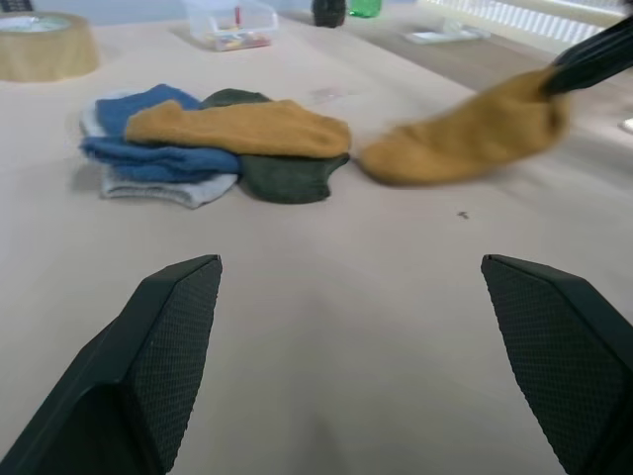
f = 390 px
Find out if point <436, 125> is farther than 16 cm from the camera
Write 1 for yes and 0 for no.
1
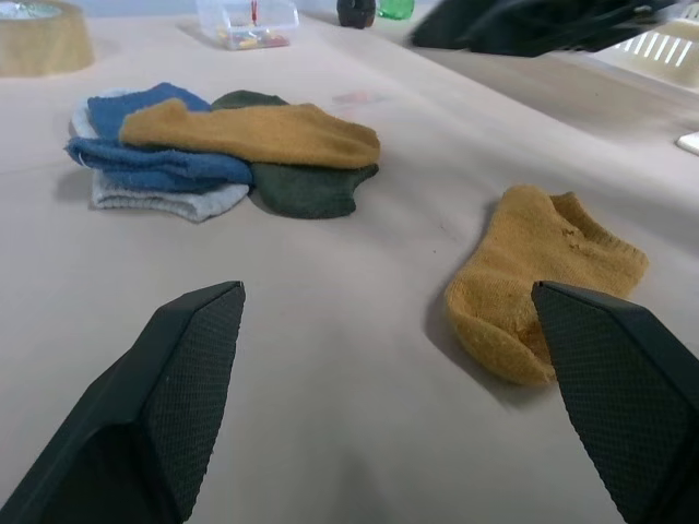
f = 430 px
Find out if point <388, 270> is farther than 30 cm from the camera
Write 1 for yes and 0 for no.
0
